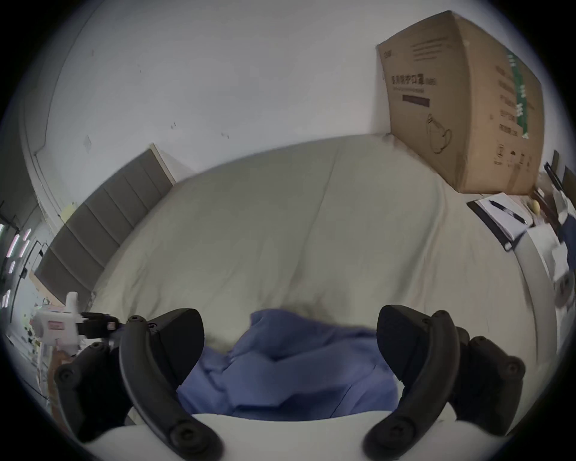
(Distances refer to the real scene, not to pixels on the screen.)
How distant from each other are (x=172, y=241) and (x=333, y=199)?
50.4 centimetres

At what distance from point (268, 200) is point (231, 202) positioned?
0.138 meters

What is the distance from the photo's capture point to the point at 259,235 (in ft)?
1.221

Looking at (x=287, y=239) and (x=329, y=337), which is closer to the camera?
(x=329, y=337)

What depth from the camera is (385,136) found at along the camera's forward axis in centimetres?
67.0

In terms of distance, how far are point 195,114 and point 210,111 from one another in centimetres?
11.1

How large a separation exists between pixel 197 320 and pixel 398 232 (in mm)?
326

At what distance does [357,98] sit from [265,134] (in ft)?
1.728

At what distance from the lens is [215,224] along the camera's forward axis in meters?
0.460

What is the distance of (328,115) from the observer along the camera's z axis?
727 millimetres

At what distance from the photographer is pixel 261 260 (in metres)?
0.318

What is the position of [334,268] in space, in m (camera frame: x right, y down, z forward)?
(0.075, 0.061, 0.265)

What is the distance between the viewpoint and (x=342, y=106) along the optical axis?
682mm

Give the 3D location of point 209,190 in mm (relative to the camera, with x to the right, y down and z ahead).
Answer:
(-343, -177, 685)

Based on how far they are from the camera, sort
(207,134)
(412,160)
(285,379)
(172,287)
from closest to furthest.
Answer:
1. (285,379)
2. (172,287)
3. (412,160)
4. (207,134)

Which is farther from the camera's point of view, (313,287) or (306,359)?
(313,287)

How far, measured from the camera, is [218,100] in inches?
28.16

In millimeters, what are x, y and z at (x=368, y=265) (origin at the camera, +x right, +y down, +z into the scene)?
(128, 55, 249)

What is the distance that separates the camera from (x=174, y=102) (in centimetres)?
70.0

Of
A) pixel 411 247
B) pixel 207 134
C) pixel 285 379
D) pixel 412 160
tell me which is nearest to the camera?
pixel 285 379

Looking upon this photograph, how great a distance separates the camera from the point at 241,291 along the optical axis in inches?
10.93

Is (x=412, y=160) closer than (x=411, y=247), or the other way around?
(x=411, y=247)

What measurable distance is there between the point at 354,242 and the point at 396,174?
11.49 inches
